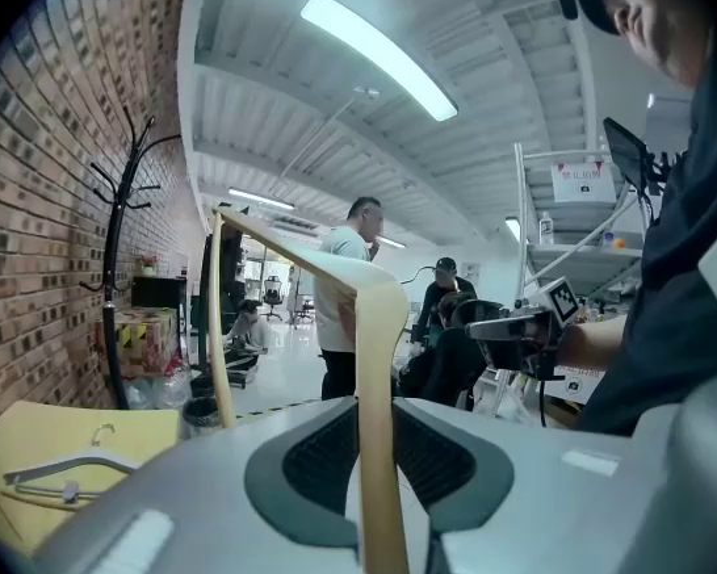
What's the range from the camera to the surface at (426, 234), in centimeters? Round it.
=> 443 cm
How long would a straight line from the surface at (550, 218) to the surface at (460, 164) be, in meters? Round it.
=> 1.98 m
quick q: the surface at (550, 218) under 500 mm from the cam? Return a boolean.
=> false
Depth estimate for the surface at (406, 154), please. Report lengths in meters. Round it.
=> 2.21 m
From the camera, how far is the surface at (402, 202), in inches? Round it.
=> 145 in
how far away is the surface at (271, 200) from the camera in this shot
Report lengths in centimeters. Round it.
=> 323 cm
